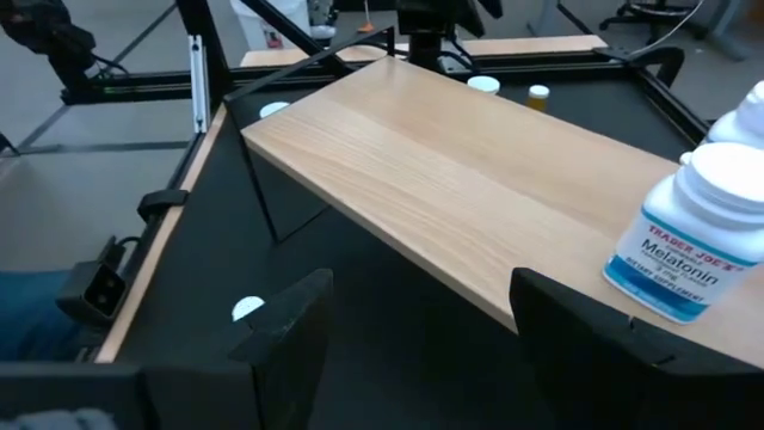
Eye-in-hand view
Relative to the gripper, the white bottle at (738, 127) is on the right.
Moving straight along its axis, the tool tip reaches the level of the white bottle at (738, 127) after 5 inches.
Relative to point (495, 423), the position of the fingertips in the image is higher.
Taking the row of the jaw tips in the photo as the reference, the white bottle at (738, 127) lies above it.
